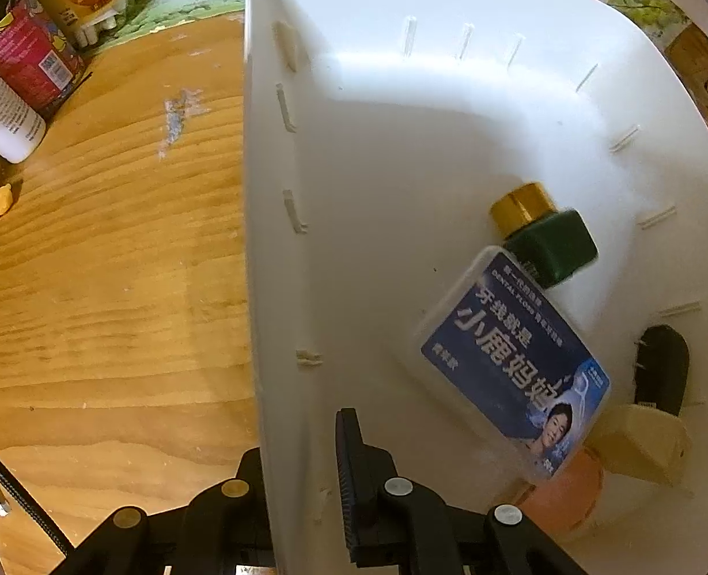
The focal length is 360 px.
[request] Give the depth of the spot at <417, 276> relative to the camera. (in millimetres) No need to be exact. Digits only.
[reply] 214
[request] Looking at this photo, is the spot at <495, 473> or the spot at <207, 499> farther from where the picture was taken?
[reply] spot at <495, 473>
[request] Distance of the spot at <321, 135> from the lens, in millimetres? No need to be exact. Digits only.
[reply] 243
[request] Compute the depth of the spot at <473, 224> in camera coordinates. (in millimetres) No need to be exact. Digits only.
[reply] 226
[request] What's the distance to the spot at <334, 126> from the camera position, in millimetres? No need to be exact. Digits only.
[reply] 247
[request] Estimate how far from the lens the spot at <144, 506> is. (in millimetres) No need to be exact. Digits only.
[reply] 178
